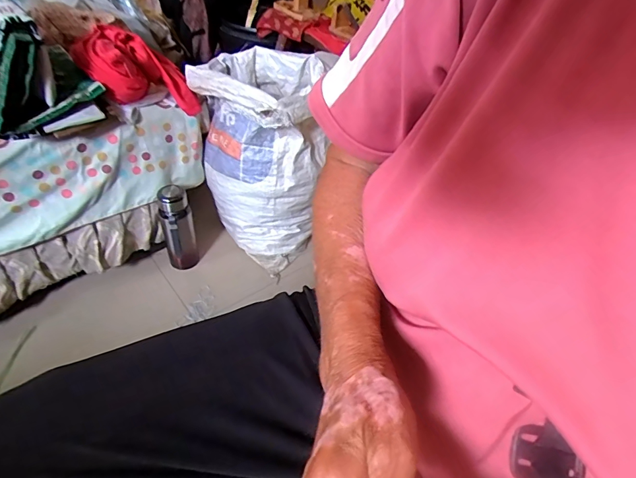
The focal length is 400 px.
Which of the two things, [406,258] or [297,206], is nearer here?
[406,258]

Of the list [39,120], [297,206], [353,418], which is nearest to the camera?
[353,418]

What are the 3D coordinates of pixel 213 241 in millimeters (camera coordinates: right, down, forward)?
(-290, 8, 1121)

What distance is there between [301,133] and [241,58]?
0.282m

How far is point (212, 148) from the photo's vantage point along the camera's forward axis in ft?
3.159

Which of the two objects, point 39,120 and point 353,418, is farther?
point 39,120

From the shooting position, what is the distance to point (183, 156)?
0.939m

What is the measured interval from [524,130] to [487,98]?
0.082ft

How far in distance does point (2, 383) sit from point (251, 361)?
754mm

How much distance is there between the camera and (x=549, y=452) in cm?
23.1

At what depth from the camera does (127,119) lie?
0.818m

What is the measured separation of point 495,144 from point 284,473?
0.292 meters

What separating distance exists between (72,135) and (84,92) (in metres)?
0.082

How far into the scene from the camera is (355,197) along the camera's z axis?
0.336 m

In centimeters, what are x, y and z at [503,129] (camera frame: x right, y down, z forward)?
(9.4, -5.5, 20.4)

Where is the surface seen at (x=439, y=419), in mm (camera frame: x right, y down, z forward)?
(81, 120, 270)

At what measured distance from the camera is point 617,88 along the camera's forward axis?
0.173m

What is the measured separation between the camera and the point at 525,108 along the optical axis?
7.72 inches

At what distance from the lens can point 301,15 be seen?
1.229m

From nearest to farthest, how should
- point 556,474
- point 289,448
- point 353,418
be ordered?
point 353,418 < point 556,474 < point 289,448

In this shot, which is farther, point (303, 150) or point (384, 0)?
point (303, 150)

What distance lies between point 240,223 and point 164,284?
23.9 centimetres

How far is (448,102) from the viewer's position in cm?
23.1
